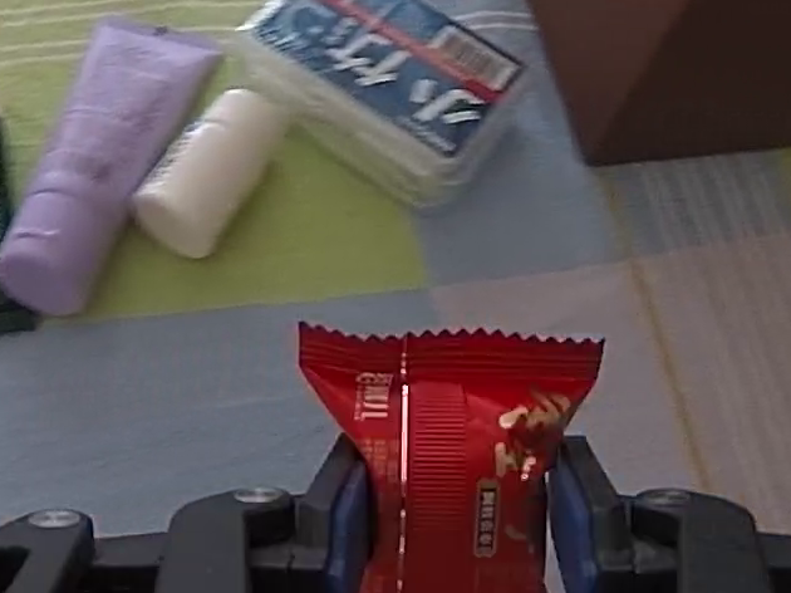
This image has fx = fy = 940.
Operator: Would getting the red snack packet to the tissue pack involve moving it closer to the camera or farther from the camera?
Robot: farther
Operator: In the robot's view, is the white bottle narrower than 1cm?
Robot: no
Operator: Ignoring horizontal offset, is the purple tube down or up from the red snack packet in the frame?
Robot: up
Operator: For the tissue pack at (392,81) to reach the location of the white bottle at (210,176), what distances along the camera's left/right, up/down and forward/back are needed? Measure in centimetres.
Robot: left 5.0, down 3.0 and back 2.4
